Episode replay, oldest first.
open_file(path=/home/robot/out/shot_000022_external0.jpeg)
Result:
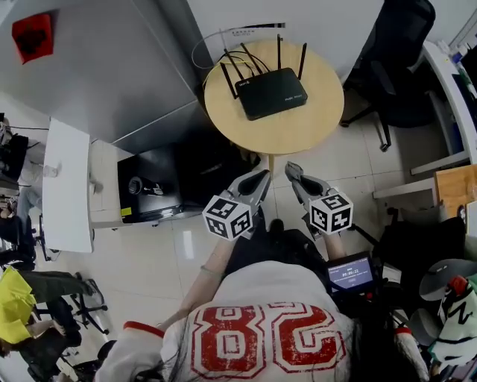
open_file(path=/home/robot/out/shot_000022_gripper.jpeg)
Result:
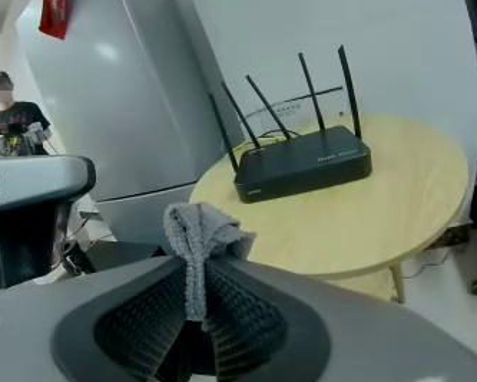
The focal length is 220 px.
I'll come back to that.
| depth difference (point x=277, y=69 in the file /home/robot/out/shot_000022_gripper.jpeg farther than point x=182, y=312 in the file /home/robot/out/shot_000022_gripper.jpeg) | 53.7 centimetres |
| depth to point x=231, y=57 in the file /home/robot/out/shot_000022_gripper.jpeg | 66.4 centimetres |
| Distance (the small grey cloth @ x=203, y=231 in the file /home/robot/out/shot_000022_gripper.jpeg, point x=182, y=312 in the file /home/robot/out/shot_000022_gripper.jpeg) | 4.5 centimetres |
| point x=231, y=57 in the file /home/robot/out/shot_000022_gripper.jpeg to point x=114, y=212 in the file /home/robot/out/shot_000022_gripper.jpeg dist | 71.8 centimetres |
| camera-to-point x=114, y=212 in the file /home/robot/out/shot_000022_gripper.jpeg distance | 74.7 centimetres |
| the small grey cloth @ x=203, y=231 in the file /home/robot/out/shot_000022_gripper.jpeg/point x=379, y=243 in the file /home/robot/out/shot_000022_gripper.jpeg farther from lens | Point x=379, y=243 in the file /home/robot/out/shot_000022_gripper.jpeg |
